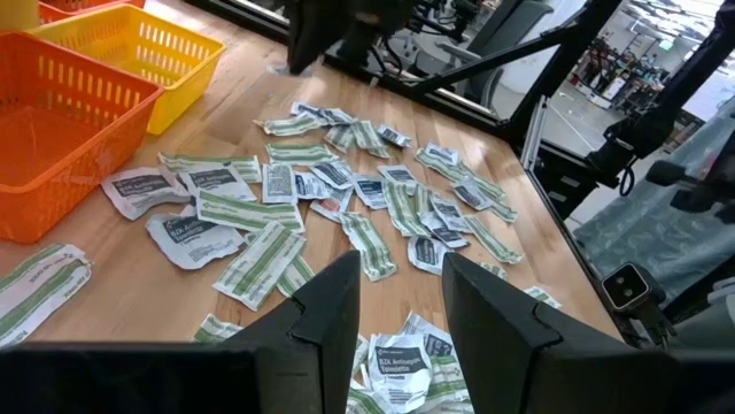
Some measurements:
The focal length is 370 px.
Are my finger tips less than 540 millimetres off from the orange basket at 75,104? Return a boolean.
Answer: true
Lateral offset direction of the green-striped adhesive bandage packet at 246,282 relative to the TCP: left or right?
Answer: Relative to the end effector, the green-striped adhesive bandage packet at 246,282 falls on the left.
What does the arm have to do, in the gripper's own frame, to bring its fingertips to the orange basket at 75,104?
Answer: The fingertips will meet the orange basket at 75,104 after a gripper-frame move of 259 millimetres to the left, 34 millimetres up and 224 millimetres forward.
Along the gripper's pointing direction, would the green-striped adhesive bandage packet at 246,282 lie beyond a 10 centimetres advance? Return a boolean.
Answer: true
